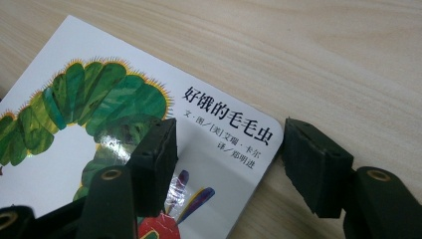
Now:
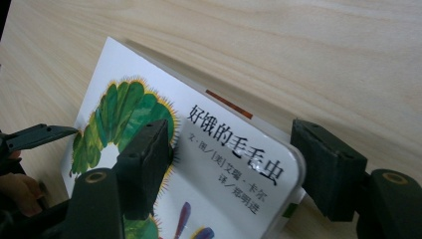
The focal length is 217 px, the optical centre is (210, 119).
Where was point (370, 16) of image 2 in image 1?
out of view
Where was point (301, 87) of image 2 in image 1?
[245, 37]
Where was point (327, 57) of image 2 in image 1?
[266, 16]
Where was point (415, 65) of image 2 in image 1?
[324, 21]
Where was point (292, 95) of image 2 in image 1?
[238, 43]
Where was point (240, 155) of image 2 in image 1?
moved
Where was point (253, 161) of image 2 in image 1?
moved
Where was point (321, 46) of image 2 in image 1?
[262, 9]
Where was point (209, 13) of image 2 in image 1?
out of view
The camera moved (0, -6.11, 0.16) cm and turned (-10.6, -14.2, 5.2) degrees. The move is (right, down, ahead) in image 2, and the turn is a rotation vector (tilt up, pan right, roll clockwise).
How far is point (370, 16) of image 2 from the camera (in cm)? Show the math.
Match in image 1: out of view, so can't triangulate
Depth by eye: about 10.0 cm
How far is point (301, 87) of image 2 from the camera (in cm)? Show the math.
Match in image 1: (245, 37)
Lens distortion: small
Corrected for the turn = (245, 37) rotated by (10.6, 14.2, -5.2) degrees = (299, -28)
Disparity in y = -28 - 87 = -115 px
Pixels from centre = -28 - 119 = -147 px
Depth = (focal length * move down - pixels from centre * move ahead) / disparity = (217 * (-6.11) - (-147) * 0.16) / (-115) = (-1325.87 - (-23.52)) / (-115) = -1302.35 / (-115) = 11.3 cm
